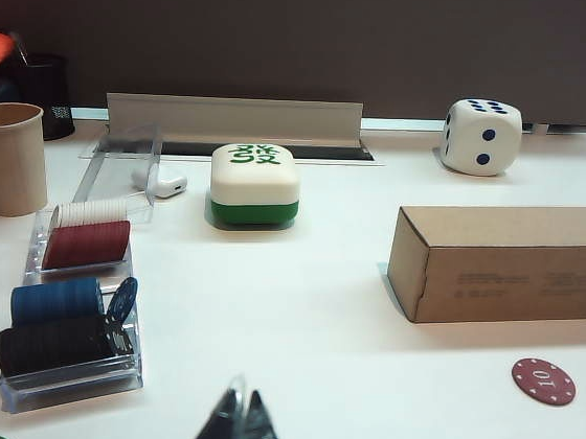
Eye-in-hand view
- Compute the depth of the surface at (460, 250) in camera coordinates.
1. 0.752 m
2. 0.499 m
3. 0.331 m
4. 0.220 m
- 3
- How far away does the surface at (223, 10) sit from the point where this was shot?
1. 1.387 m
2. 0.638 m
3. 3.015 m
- 2
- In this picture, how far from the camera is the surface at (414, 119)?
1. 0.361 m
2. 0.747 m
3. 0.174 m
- 2
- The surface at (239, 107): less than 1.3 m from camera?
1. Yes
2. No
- 1
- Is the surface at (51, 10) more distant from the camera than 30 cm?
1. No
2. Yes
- 2
